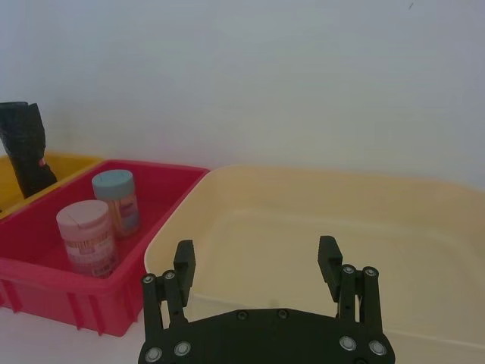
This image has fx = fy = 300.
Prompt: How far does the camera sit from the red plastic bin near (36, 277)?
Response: About 246 mm.

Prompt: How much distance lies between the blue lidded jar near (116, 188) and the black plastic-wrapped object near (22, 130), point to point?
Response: About 170 mm.

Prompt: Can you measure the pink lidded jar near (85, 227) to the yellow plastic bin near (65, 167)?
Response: About 255 mm.

